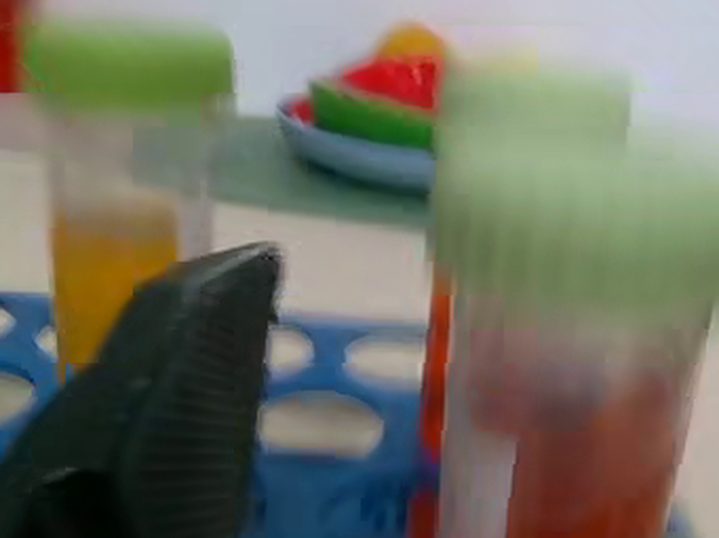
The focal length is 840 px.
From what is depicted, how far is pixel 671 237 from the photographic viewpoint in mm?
76

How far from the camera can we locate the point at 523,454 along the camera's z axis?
97 mm

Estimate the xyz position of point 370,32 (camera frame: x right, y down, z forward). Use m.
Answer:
(0.009, -0.176, 0.618)

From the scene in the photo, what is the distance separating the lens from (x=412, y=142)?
0.458 metres

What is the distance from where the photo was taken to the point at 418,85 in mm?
508

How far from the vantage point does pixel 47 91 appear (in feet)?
0.450

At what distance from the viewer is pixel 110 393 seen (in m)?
0.070

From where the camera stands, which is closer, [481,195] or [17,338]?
[481,195]

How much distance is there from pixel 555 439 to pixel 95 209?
89 millimetres

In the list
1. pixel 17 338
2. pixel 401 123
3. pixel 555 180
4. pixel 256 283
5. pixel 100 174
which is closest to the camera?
pixel 555 180

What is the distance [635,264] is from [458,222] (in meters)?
0.019

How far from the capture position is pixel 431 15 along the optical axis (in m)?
0.607

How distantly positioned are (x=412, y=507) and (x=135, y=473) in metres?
0.093

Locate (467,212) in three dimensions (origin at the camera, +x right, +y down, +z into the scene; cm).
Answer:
(1.1, -0.6, 8.3)

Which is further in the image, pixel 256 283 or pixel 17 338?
pixel 17 338

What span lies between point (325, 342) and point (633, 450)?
0.107 meters

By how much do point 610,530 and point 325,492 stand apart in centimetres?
6.4

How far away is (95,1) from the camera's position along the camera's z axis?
64.1cm

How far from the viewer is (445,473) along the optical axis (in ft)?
0.344

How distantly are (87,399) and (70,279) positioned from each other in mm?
87

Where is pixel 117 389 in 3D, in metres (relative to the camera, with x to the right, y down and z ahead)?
(-0.020, 0.010, 0.070)

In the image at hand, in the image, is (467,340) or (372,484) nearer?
(467,340)

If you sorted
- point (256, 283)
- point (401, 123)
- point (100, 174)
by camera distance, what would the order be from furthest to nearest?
point (401, 123) → point (100, 174) → point (256, 283)
